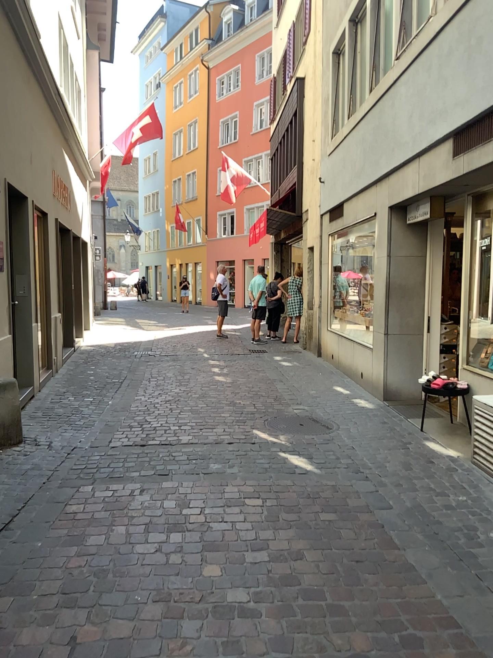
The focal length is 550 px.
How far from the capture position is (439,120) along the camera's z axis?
14.4ft

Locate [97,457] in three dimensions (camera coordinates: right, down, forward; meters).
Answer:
(-1.16, 1.01, 4.25)

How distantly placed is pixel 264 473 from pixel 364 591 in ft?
5.16

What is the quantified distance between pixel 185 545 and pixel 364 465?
6.00 feet

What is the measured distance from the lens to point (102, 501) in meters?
3.40

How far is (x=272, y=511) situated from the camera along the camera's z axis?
3.29 meters

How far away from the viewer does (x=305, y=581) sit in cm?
253

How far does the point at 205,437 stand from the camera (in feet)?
15.8

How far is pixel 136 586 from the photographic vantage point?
246cm

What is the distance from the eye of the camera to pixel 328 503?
344 centimetres

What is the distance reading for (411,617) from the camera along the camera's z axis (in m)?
2.28

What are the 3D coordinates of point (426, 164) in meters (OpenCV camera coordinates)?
(1.58, -1.44, 4.85)

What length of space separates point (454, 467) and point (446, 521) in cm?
103

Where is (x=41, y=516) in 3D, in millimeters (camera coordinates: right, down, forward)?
(-1210, 1110, 3211)

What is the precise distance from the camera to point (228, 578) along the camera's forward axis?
8.31 feet

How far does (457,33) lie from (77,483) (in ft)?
14.0
